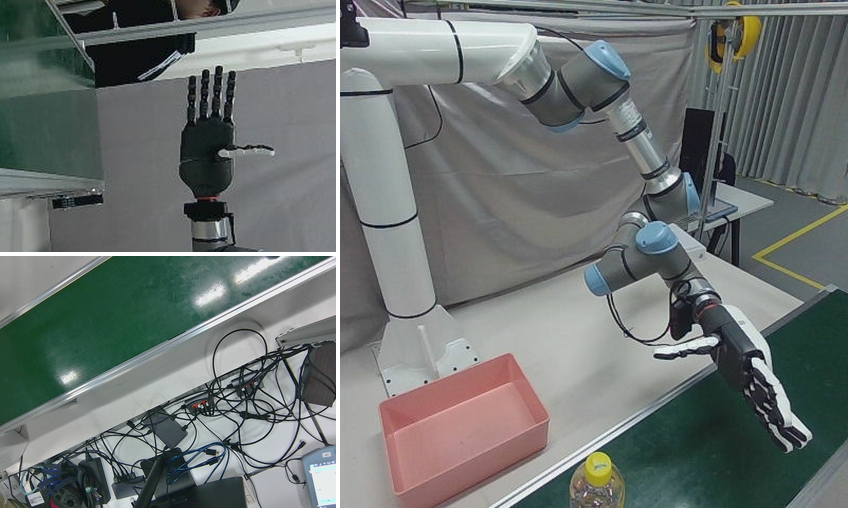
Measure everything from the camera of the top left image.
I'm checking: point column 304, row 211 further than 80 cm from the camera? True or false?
True
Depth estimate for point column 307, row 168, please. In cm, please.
Point column 307, row 168 sits about 152.4 cm away.
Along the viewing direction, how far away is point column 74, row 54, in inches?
The depth is 41.4 in.
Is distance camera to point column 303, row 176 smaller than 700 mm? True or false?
False
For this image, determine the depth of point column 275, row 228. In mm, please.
Roughly 1506 mm from the viewpoint.
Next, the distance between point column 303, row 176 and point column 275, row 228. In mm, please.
I'd say 155 mm.
